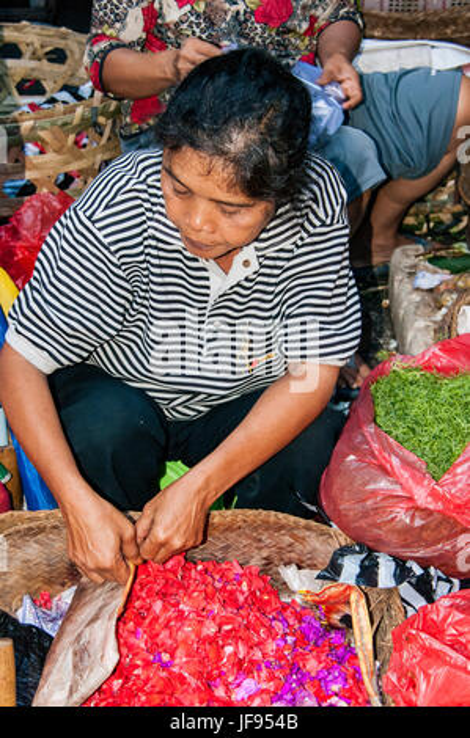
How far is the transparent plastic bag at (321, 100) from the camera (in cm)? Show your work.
Opposite edges: (304, 61), (324, 141)
Actual size ≈ 28.7 cm
Size in pixels = √((324 - 304)² + (141 - 61)²) = 82 px
Focal length ≈ 820 px
Distance from the camera = focal length · actual size / size in pixels = 820 · 28.7 / 82 = 287.0 cm
